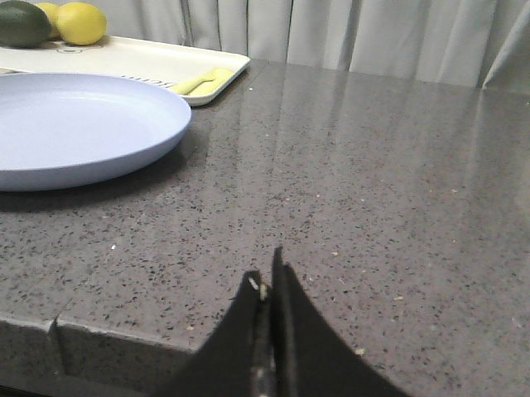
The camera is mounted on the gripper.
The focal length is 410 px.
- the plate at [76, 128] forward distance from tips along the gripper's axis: 269 mm
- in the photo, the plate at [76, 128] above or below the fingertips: above
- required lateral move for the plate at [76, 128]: left
